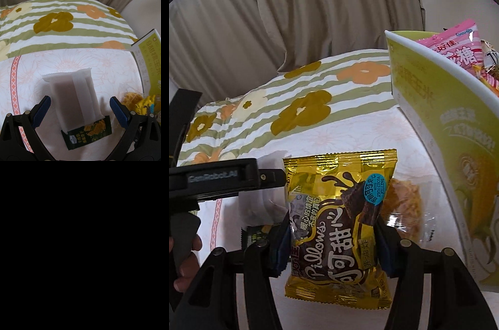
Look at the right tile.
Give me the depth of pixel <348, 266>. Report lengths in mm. Approximately 77mm.
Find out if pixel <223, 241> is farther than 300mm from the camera No.
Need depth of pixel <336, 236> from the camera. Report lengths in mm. Approximately 83mm.
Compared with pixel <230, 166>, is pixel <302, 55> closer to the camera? No.
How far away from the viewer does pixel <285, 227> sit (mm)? Approximately 88mm.
